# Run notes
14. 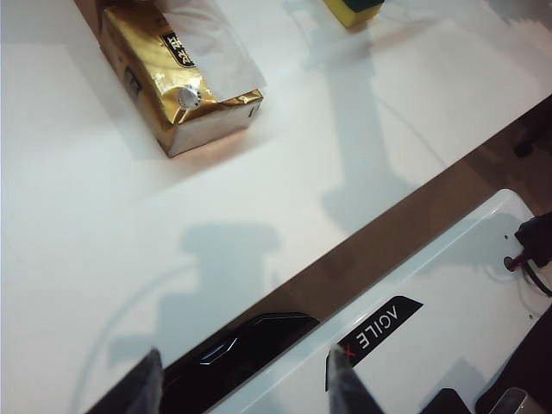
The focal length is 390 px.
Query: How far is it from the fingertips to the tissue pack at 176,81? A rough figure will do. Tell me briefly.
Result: Approximately 310 mm.
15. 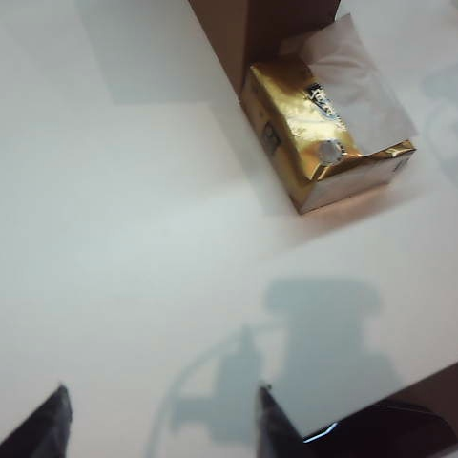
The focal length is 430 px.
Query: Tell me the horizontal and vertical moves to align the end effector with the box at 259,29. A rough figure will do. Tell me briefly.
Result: Needs 52 mm right and 50 mm up to point at the box at 259,29.
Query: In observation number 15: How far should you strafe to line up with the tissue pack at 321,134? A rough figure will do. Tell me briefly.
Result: 104 mm right, more or less.
